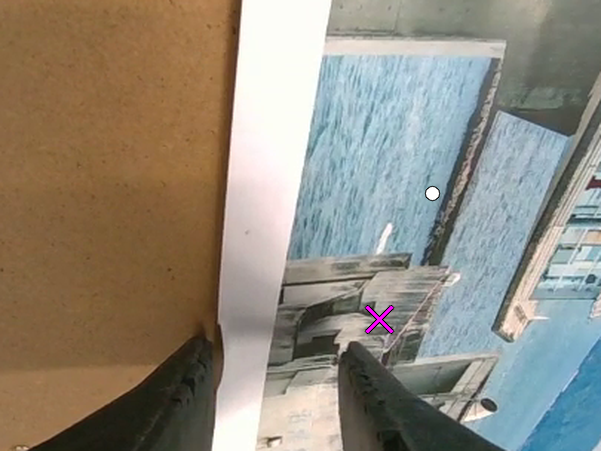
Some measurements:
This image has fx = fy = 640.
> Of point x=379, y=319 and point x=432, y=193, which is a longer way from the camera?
point x=379, y=319
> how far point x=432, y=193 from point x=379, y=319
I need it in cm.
3.7
